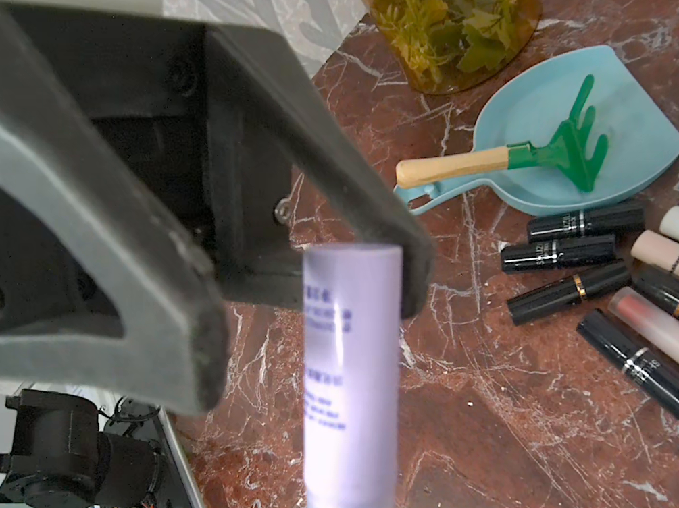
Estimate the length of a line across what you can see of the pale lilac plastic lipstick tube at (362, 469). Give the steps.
Actual span ≈ 1.7 cm
Edge pixels: (304, 468), (396, 470)
Span in pixels = √((396 − 304)² + (470 − 468)²) = 92 px
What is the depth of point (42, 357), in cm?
8.4
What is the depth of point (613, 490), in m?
0.277
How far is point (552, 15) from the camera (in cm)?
43.2
